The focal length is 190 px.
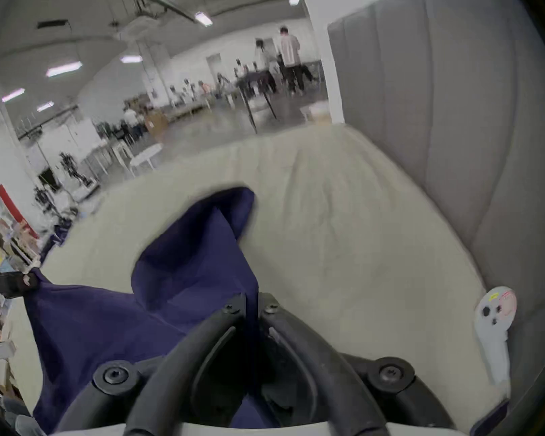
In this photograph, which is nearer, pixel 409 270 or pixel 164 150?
pixel 409 270

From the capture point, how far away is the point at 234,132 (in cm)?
274.1

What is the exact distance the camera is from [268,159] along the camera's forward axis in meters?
0.56

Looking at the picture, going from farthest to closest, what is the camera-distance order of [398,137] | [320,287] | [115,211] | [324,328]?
[115,211] > [398,137] > [320,287] > [324,328]

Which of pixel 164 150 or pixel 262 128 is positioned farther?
pixel 164 150

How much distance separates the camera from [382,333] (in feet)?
0.59

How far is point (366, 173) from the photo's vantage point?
40.1 centimetres

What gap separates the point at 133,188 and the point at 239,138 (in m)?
1.93

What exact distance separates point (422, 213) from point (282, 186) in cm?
30.2

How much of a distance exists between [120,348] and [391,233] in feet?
1.43

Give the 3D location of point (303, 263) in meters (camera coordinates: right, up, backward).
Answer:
(0.048, -0.069, -0.281)

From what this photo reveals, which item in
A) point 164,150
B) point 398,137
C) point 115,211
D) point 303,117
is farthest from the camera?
point 164,150

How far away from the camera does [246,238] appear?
344 millimetres

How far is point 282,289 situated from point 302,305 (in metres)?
0.04

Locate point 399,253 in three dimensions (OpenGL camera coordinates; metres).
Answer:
(0.193, -0.054, -0.249)

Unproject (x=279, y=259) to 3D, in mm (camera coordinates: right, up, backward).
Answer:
(11, -65, -297)

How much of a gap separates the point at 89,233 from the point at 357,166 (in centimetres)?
96.6

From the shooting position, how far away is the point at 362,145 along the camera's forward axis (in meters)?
0.50

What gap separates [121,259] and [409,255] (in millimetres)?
603

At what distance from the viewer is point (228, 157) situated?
2.139ft

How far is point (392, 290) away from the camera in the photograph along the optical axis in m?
0.21

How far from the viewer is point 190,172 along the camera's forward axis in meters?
0.65

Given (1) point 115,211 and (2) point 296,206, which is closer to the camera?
(2) point 296,206
